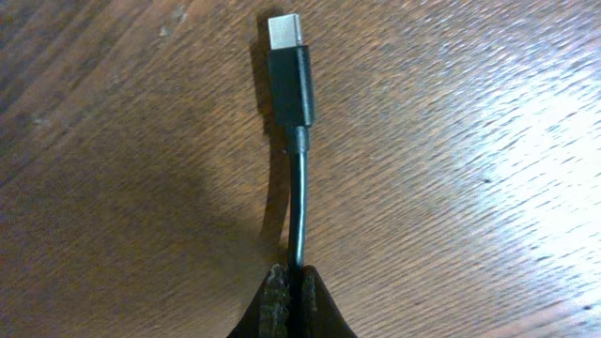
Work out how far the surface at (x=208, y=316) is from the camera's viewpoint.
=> 0.110 m
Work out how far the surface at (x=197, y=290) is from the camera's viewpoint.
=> 0.106 m
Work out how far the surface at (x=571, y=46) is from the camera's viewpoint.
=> 0.075 m
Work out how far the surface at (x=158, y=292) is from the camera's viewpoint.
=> 0.107 m
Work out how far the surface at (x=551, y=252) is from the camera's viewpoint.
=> 0.094 m
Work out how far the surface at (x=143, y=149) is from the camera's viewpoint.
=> 0.089 m
